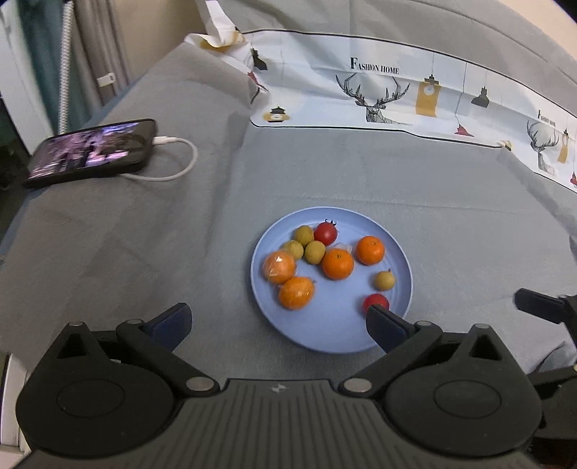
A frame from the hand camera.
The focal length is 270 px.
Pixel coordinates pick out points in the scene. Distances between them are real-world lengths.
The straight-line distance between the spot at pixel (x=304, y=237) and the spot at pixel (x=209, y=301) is 14.2 cm.
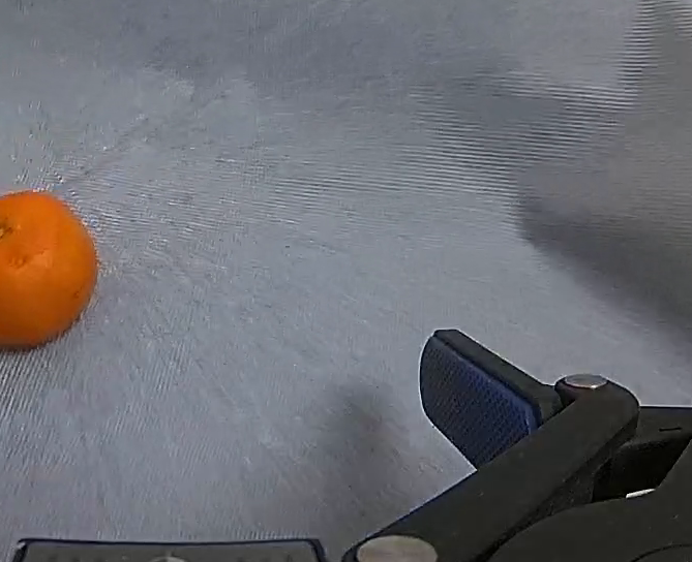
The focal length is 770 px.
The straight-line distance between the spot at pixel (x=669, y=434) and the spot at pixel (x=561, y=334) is 10.5 cm.
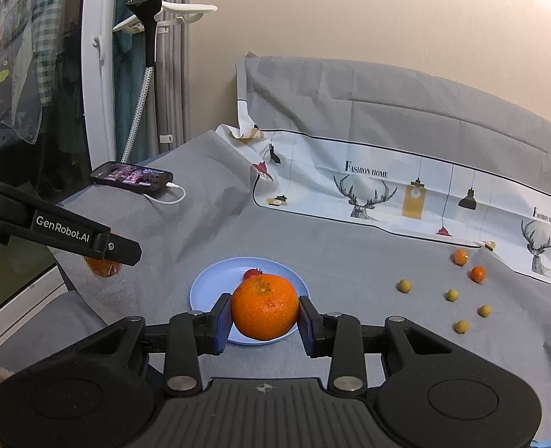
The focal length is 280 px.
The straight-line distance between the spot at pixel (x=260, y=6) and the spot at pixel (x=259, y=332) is 115.7 cm.
